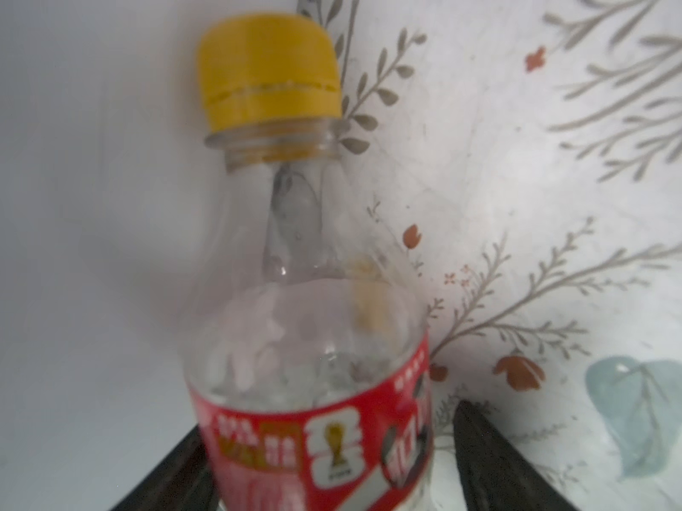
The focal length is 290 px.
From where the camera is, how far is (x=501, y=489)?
6.6 centimetres

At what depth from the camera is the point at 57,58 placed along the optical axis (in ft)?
0.162

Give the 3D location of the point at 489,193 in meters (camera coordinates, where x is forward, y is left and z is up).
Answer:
(0.074, -0.038, 0.015)

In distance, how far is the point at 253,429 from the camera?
0.202 ft

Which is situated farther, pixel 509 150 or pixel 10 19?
pixel 509 150

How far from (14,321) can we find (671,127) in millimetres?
136

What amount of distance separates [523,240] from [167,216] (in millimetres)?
94

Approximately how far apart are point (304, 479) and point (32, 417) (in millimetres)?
71

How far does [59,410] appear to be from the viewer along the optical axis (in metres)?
0.078

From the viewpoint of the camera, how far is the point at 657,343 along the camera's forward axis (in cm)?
6.3

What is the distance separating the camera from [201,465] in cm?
7.6

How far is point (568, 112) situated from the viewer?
0.062 meters

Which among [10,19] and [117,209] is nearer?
[10,19]

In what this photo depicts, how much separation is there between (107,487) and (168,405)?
1.25 inches

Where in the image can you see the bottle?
[309, 345]

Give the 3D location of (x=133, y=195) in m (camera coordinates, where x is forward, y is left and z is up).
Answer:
(0.069, 0.050, 0.013)

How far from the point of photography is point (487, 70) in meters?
0.067
